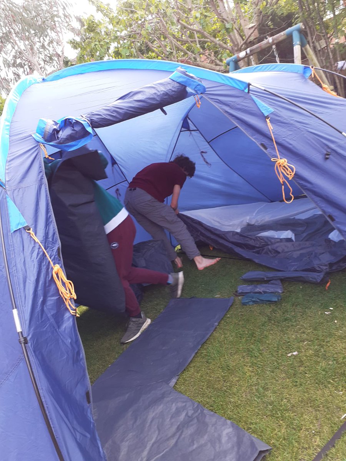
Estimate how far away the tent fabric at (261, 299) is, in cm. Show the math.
Edge pixels: (241, 300), (281, 296)
Actual size ~ 29.5 cm
Size in the image = sqrt((281 - 241)**2 + (300 - 296)**2) = 40 px
Focal length ~ 370 px
Depth = focal length * actual size / size in the image = 370 * 29.5 / 40 = 272.9 cm
